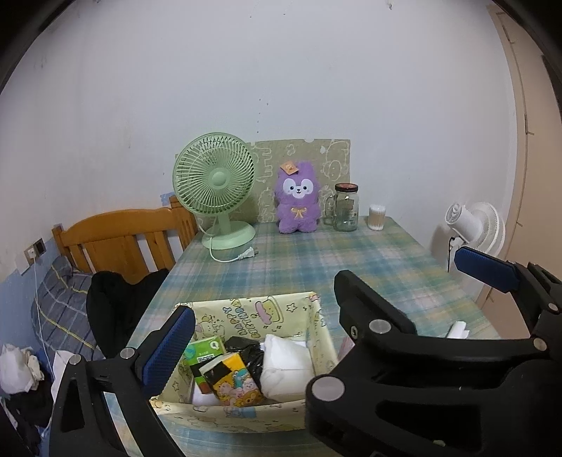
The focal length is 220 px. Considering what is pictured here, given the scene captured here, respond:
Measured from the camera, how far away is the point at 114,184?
64.5 centimetres

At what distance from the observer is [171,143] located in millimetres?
607

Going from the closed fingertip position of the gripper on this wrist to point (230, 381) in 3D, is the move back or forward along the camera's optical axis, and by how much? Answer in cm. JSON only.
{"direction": "forward", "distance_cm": 7.6}

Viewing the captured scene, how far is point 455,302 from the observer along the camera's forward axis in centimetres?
33.5

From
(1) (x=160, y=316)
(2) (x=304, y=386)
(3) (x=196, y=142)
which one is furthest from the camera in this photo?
(3) (x=196, y=142)

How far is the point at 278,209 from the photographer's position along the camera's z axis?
666 millimetres

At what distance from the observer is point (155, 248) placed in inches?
30.22

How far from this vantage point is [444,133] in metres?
0.599

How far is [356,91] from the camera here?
1.815ft

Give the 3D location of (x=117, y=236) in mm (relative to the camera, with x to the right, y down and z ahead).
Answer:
(-712, -42, 726)

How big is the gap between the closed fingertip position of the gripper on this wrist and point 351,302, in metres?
0.056

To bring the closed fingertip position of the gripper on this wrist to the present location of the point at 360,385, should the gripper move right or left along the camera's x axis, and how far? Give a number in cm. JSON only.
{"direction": "right", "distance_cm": 2.0}

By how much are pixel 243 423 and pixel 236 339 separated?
0.127 meters

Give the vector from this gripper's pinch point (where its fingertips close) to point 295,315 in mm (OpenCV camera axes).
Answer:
(16, 61, 156)

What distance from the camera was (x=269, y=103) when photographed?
57.4cm

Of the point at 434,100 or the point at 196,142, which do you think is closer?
the point at 196,142

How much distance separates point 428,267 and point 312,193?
0.396 m

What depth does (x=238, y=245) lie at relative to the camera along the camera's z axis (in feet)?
2.036

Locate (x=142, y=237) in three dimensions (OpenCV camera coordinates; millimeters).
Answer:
(-576, -35, 752)

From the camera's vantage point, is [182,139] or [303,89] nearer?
[303,89]

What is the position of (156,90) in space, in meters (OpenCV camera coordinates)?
(-0.440, -0.536, 0.507)

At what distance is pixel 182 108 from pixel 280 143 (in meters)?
0.361

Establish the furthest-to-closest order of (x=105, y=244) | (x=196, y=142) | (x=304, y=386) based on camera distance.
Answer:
1. (x=105, y=244)
2. (x=196, y=142)
3. (x=304, y=386)

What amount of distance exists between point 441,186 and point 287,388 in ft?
3.030

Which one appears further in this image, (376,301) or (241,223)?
(241,223)

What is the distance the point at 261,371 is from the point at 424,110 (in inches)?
36.54

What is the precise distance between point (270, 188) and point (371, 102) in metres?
0.471
